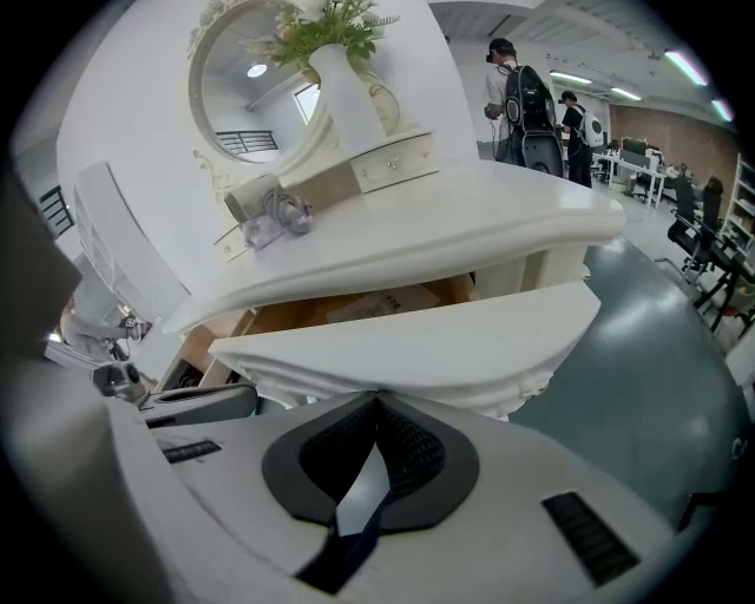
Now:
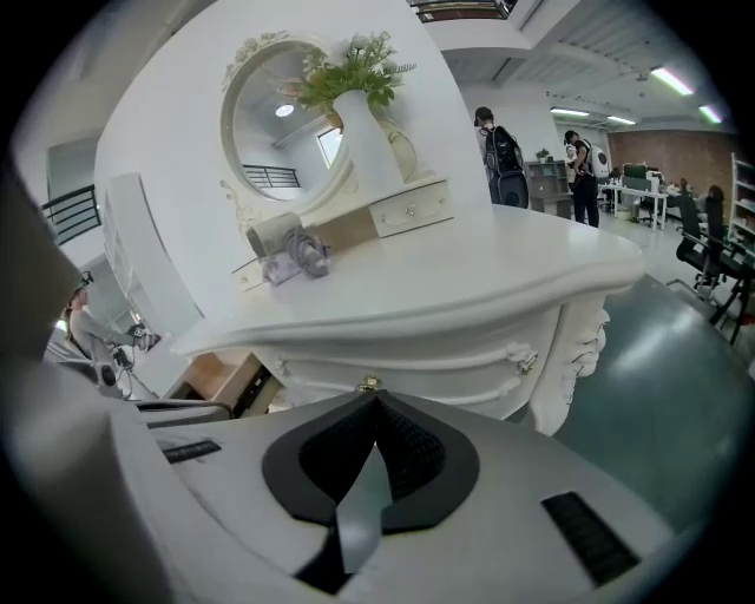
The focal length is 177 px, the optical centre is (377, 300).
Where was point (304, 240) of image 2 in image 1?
[284, 199]
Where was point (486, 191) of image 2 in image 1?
[473, 146]
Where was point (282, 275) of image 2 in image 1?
[265, 238]
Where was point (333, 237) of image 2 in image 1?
[314, 197]
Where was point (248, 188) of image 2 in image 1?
[222, 154]
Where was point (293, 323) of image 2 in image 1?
[278, 278]
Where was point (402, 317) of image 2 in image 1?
[381, 259]
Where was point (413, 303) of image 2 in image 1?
[392, 246]
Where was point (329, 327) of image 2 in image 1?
[313, 276]
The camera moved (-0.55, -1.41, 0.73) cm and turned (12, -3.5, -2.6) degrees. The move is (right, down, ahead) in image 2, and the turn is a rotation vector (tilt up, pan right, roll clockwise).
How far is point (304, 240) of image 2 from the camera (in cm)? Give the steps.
In image 1: (284, 199)
Lens distortion: too large to triangulate
Depth ≈ 30.1 cm
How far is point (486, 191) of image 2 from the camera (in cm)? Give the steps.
In image 1: (473, 146)
Lens distortion: too large to triangulate
Depth ≈ 40.7 cm
